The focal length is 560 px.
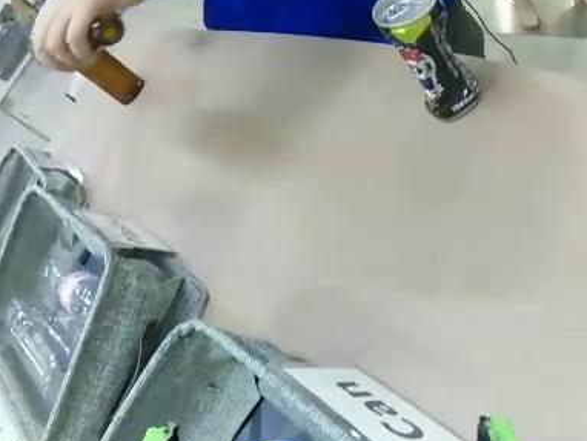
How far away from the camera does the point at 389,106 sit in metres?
0.506

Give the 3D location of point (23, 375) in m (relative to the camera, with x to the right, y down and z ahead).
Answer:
(-0.316, 0.173, 0.573)

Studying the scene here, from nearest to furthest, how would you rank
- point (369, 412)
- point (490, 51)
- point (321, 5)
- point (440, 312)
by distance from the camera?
point (369, 412)
point (440, 312)
point (321, 5)
point (490, 51)

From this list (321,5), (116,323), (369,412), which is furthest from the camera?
(321,5)

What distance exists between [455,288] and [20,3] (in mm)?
4881

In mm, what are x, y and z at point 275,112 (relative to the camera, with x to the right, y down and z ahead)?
(-20, -120, 609)

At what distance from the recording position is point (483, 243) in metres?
0.378

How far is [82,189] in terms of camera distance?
0.818 m

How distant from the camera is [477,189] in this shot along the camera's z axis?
0.403 metres

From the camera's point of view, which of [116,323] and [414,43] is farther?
[116,323]

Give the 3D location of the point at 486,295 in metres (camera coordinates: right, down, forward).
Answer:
(0.131, 0.050, 0.357)

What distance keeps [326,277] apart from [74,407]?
256 millimetres

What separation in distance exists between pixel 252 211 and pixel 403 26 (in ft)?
0.811

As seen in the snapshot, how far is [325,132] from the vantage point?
0.544 meters

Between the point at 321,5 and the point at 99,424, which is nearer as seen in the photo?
the point at 99,424

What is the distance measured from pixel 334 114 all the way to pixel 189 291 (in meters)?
0.225

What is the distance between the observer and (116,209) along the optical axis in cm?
72.7

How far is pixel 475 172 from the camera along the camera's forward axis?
0.412 metres

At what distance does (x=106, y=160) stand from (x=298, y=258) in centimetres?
46.9

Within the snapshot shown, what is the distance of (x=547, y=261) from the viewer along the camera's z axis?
34.1cm

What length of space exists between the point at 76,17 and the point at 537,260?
0.491 m

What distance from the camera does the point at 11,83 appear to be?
198.4 cm

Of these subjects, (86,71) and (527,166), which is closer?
(527,166)
